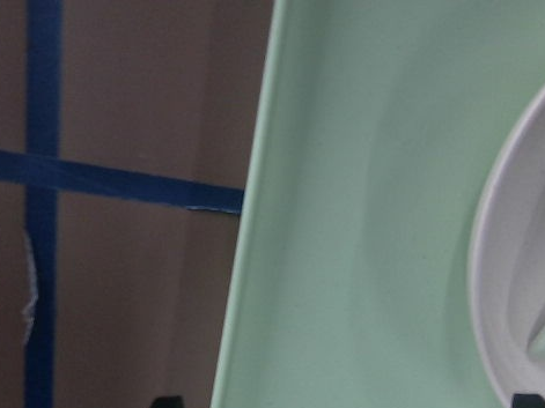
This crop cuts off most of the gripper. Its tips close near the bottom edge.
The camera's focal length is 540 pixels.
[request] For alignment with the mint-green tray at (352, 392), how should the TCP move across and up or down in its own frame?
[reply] 0.6 centimeters to the right, then 2.5 centimeters down
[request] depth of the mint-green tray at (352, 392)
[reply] 22.9 centimeters
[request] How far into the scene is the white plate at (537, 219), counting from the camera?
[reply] 22.3 centimeters
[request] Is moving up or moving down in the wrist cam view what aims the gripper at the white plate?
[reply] up
